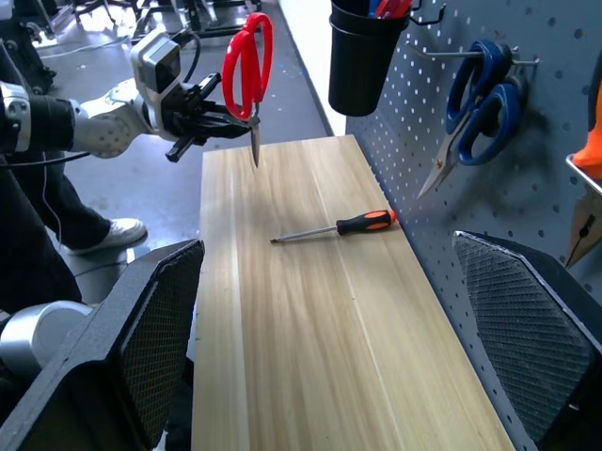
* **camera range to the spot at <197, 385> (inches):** 14.8
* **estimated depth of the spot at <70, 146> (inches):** 17.3
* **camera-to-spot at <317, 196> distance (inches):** 22.8
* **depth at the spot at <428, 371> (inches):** 14.8
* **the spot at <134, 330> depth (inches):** 2.5
